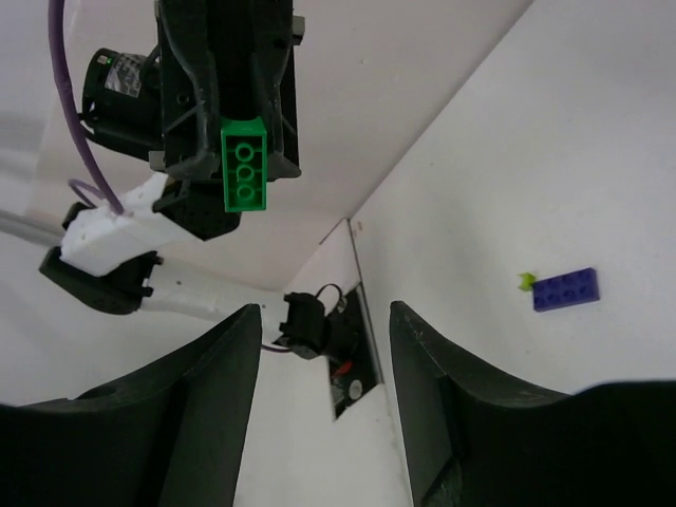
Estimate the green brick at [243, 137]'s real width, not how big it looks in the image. 1.6 cm.
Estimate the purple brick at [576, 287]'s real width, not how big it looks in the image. 3.1 cm.
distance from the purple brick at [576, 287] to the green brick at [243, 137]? 37.2 cm.
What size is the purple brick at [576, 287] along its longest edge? 6.2 cm.
